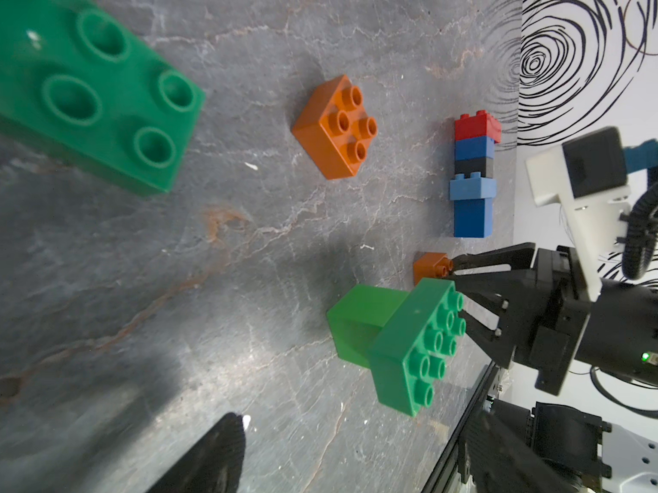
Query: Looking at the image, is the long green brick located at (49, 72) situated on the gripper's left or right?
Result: left
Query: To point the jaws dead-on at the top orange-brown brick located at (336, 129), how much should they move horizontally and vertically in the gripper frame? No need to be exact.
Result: 1 centimeter to the left / 8 centimeters up
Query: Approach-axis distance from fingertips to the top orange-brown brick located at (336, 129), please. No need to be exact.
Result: 8 centimeters
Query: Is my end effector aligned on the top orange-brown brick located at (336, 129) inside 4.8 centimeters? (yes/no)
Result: no
